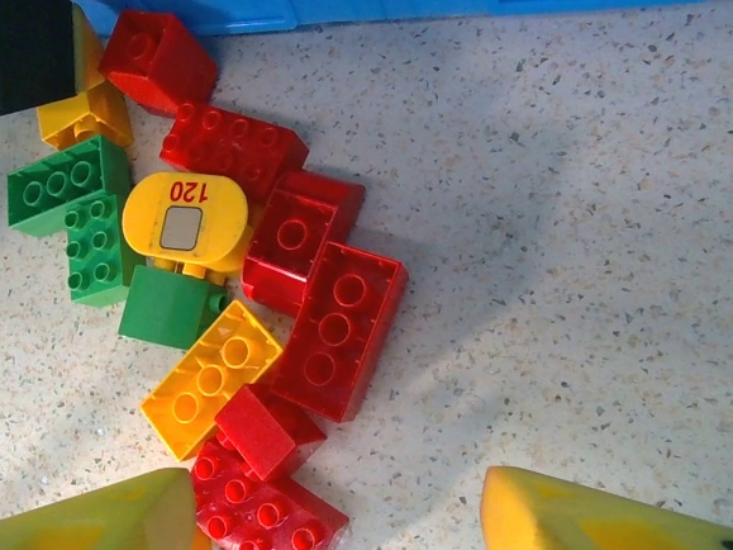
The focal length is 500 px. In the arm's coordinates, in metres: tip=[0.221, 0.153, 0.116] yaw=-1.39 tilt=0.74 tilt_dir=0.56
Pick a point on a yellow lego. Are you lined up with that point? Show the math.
Yellow lego: at (233, 354)
Spot straight below the gripper: (424, 454)
Error right in the picture ≈ -0.074 m
Error up in the picture ≈ 0.040 m
Picture right, in the arm's axes = (cos(yaw), sin(yaw)) = (cos(-1.39), sin(-1.39)) = (0.180, -0.984)
Picture up, in the arm's axes = (-sin(yaw), cos(yaw)) = (0.984, 0.180)
Move = error right * picture right + error up * picture up = -0.074 * (0.180, -0.984) + 0.040 * (0.984, 0.180) = (0.026, 0.080) m
Target = tip + move = (0.221, 0.153) + (0.026, 0.080) = (0.247, 0.233) m
Length of the move = sqrt(0.026^2 + 0.080^2) = 0.084 m
Lined up (within 0.02 m)? 0.084 >= 0.02, so no
